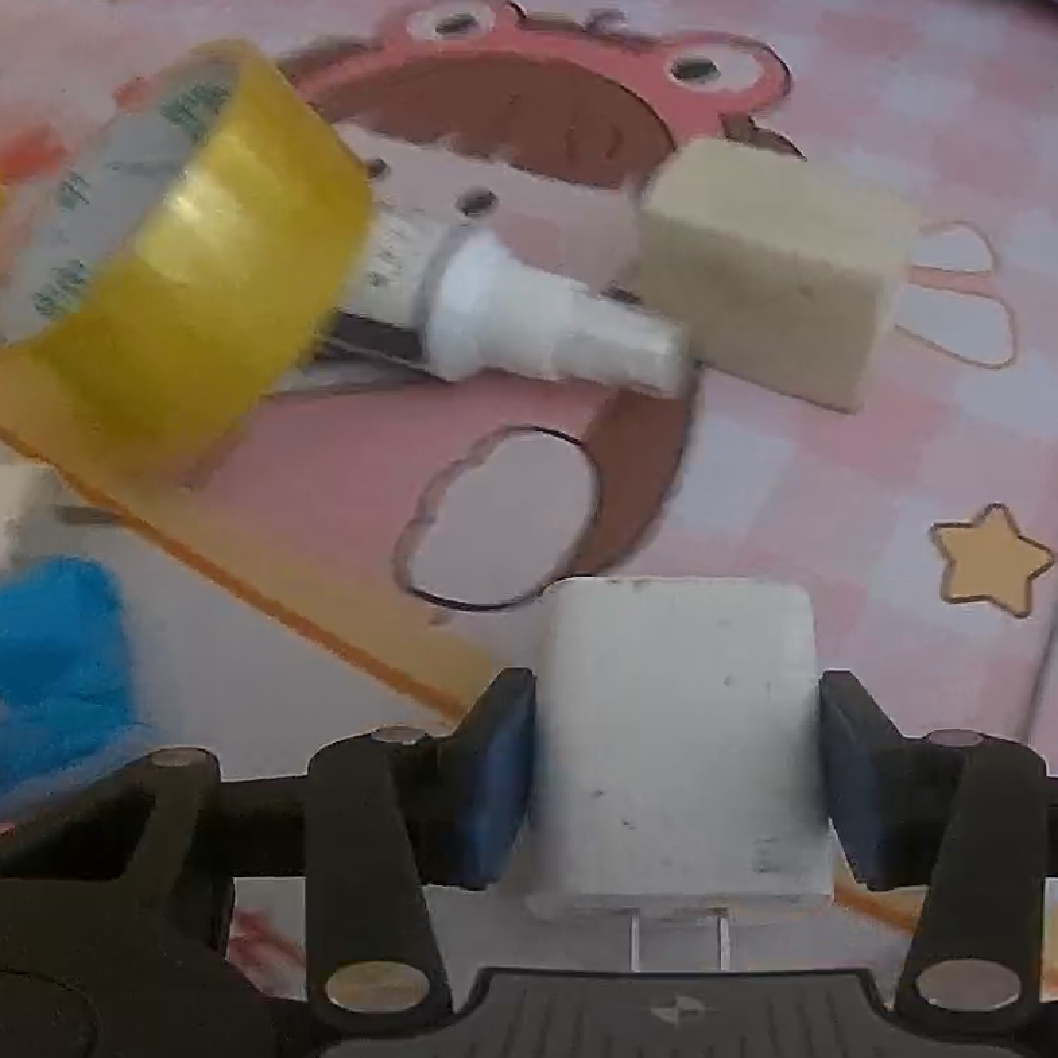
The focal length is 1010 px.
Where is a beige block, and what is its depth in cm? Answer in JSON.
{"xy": [775, 260], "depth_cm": 18.8}
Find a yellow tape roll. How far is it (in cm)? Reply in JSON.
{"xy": [192, 254], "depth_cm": 16.0}
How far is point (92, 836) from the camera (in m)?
0.072
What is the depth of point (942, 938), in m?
0.062
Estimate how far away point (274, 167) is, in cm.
17.2
